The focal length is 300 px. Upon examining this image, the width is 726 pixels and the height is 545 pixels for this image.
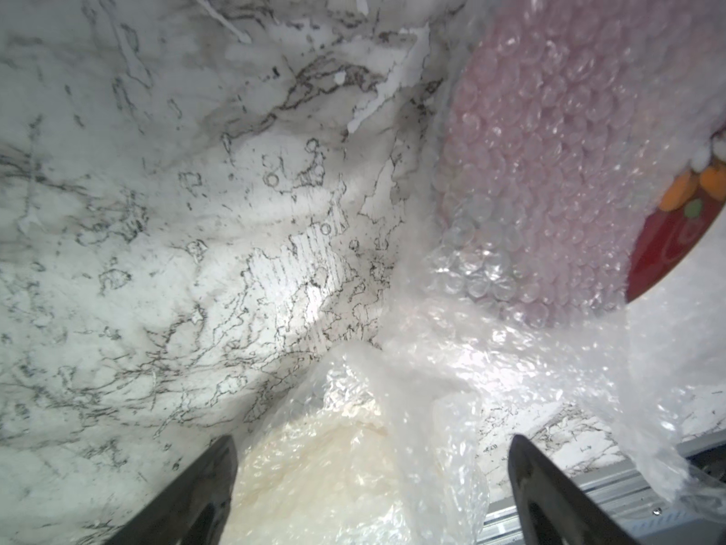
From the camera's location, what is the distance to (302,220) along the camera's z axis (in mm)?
142

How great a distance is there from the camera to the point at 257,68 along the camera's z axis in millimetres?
117

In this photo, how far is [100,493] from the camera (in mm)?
183

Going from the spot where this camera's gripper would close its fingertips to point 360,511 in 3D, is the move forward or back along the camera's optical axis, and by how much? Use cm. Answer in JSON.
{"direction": "forward", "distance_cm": 5.4}

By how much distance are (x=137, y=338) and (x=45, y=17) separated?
0.118m

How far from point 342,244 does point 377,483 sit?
115 millimetres

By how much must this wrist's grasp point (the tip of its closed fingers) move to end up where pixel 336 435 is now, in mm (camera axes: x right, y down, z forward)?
(-16, 31, 71)

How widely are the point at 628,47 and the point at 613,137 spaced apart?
28 mm

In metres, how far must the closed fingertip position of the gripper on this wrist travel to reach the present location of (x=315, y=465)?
0.088

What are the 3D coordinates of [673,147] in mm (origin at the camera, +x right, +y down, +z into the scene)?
(130, -49, 127)

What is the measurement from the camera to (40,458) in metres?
0.166

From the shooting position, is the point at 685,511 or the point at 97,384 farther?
the point at 685,511

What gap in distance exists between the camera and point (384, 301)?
0.543ft

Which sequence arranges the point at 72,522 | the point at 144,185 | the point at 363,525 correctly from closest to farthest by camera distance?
the point at 144,185 → the point at 363,525 → the point at 72,522

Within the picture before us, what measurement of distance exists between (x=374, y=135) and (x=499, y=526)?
13.44 inches

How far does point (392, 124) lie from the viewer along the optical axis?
133 mm

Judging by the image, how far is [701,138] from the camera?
127 mm

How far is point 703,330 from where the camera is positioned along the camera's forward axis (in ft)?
0.728

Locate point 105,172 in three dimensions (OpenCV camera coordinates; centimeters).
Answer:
(-10.1, -3.7, 12.1)

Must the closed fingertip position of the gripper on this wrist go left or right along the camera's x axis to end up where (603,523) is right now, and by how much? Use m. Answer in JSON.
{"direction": "right", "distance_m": 0.045}

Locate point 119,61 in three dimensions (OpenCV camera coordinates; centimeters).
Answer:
(-8.6, -6.9, 10.9)

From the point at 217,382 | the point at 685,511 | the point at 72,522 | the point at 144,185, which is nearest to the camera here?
the point at 144,185

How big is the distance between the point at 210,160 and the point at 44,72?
0.181 ft

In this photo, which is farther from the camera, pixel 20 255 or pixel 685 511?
pixel 685 511

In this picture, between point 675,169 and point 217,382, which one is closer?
point 675,169

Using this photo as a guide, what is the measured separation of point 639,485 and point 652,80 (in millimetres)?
362

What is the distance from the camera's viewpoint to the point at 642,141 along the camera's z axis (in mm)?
124
